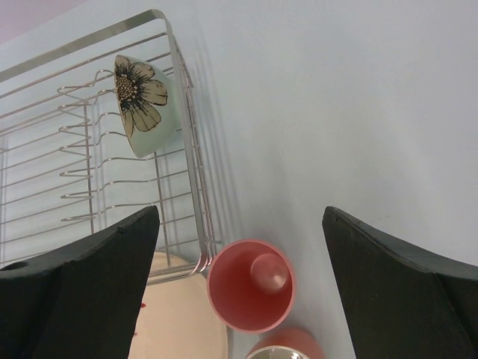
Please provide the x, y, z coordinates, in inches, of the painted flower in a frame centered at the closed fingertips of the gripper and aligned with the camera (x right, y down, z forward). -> (-4.1, -4.0, 6.0)
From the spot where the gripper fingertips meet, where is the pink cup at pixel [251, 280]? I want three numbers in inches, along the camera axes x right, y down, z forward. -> (0.6, 4.2, 7.5)
